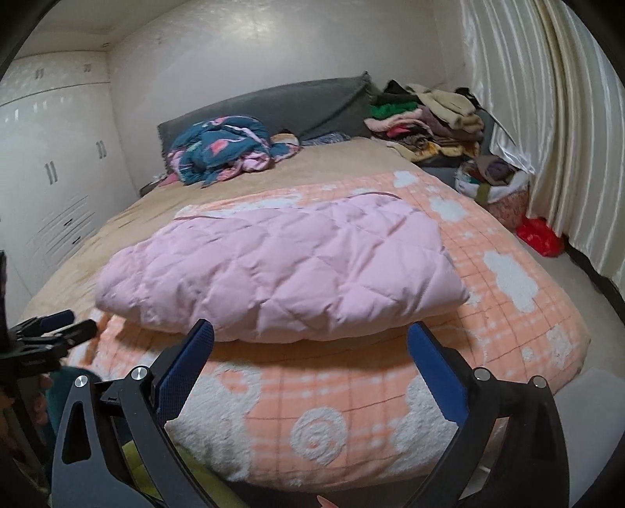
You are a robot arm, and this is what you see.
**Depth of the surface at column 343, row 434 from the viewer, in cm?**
about 20.5 cm

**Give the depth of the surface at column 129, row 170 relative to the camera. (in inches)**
about 90.0 in

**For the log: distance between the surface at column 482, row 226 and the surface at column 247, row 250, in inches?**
about 19.7 in

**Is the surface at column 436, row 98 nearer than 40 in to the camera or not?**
no

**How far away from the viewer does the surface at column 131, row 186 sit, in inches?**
about 92.8 in

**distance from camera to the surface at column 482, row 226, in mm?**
about 448 mm

